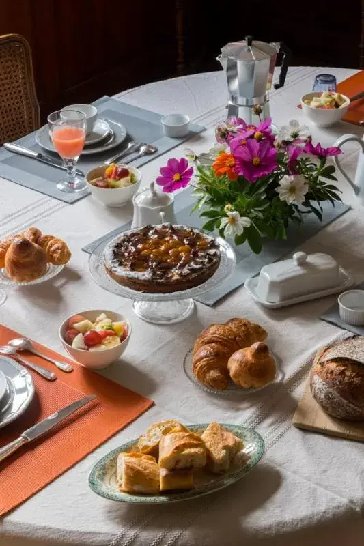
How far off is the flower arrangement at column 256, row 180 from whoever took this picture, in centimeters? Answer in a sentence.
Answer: In this image, the depth of the flower arrangement at column 256, row 180 is roughly 257.4 cm.
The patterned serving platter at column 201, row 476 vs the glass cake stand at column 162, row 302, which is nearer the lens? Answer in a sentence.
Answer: Of the glass cake stand at column 162, row 302 and the patterned serving platter at column 201, row 476, the one nearer the lens is the patterned serving platter.
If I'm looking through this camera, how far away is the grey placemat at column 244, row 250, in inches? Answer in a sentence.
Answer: The grey placemat at column 244, row 250 has a depth from the camera of 104.6 in.
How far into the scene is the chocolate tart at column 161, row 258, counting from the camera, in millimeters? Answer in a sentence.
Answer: The distance between the lens and the chocolate tart at column 161, row 258 is 2398 mm.
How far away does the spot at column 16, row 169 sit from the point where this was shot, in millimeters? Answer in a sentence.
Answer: The distance between the lens and the spot at column 16, row 169 is 3010 mm.
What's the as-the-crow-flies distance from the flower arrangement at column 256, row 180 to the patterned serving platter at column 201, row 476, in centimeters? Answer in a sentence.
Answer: The flower arrangement at column 256, row 180 and the patterned serving platter at column 201, row 476 sit about 77.2 cm from each other.
